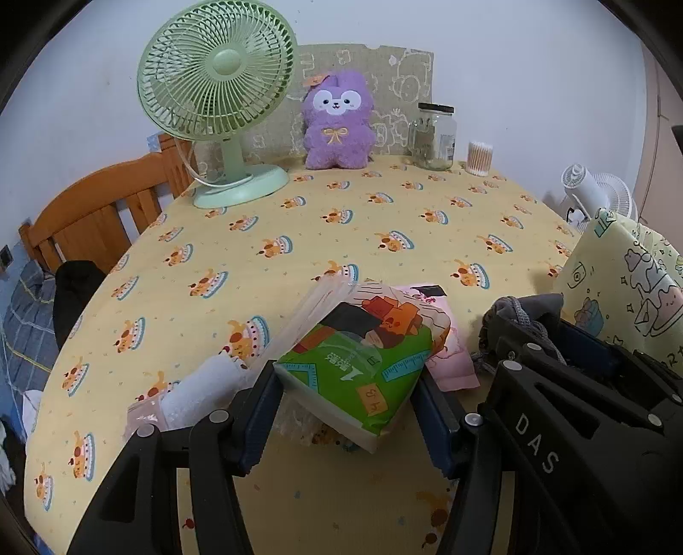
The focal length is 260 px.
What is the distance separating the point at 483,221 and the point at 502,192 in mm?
170

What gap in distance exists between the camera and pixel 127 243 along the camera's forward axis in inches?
22.81

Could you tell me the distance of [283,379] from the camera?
104 mm

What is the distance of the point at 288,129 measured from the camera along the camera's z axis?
485 mm

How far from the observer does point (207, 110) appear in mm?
224

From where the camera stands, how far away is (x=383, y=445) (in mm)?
117

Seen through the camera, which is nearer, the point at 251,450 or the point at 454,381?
the point at 251,450

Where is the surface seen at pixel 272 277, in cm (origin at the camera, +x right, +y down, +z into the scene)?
(-6.1, -1.8, 21.8)

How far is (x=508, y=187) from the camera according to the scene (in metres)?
0.420

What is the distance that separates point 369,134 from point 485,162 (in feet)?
0.831

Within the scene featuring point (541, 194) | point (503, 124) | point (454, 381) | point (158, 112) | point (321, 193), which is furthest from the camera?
point (541, 194)

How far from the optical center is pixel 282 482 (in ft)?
0.336

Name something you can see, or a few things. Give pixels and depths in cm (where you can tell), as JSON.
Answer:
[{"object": "mint green desk fan", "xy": [218, 94], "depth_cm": 21.4}, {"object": "soft green-and-orange plastic-wrapped tissue pack", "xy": [367, 363], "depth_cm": 10.5}, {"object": "wooden chair", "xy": [94, 214]}, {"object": "black lid", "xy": [436, 108], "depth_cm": 37.6}, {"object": "purple plush toy", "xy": [337, 120], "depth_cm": 39.6}]

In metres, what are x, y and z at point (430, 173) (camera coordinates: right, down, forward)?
(0.164, -0.237, 0.442)

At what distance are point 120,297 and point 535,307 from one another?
35.8cm

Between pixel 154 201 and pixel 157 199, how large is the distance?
11mm

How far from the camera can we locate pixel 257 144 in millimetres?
499

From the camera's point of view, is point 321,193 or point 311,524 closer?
point 311,524
